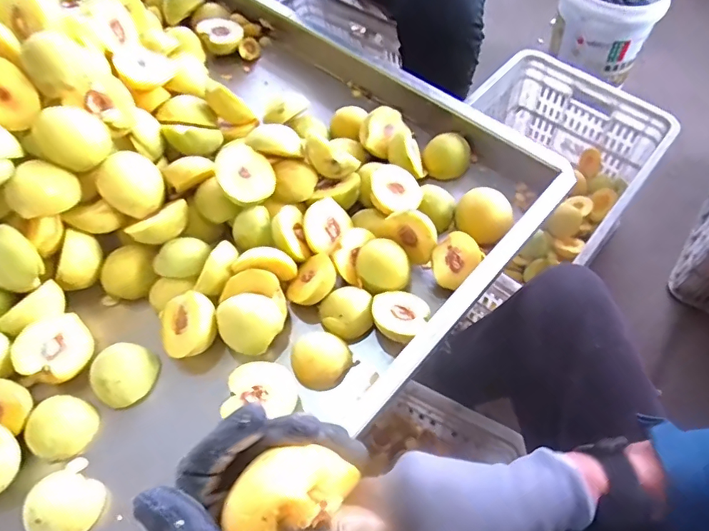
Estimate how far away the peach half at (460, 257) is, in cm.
54.3
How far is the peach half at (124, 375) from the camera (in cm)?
47.3
